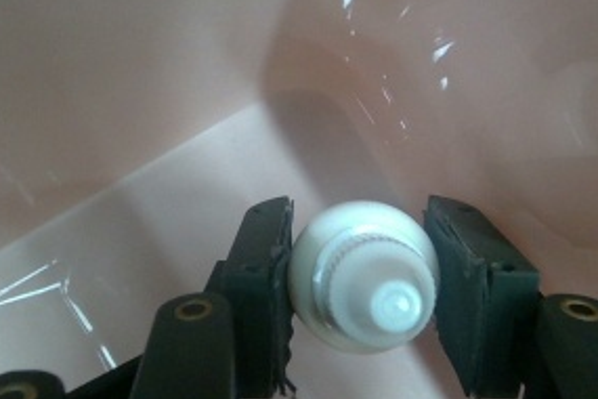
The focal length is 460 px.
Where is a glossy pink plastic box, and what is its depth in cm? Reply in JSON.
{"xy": [87, 114], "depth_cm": 14.2}
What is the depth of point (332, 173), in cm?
14.4
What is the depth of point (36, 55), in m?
0.14
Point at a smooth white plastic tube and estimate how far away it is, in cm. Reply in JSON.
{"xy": [361, 276], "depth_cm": 7.3}
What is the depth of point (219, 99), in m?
0.14
